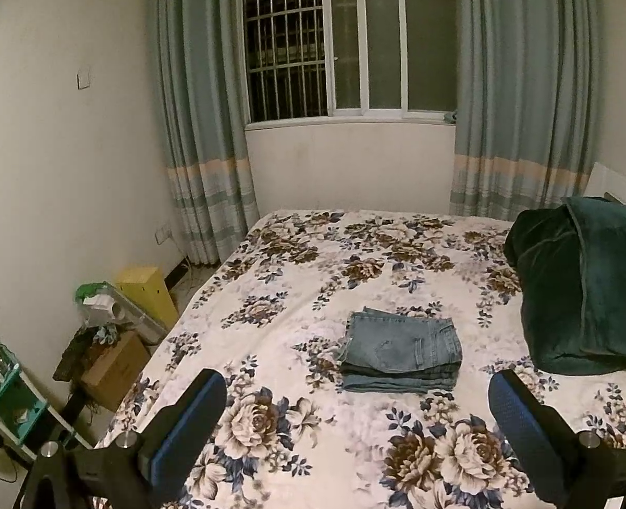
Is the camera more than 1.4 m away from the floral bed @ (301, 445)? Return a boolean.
False
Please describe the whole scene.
A bedroom is seen from above a bed with a floral cover, with folded denim in the middle and a dark green blanket to the right. Behind the bed is a window with curtains on both sides, and boxes and other items sit on the floor to the left. Two dark gripper fingers reach in from the bottom of the photo.
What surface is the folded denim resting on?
It is resting on a bed covered with a floral-patterned sheet.
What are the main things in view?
Bed, folded jeans, dark green blanket, curtains, window, boxes, gripper fingers
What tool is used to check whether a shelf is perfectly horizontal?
A spirit level
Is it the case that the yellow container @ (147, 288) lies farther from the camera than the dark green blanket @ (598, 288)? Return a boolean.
True
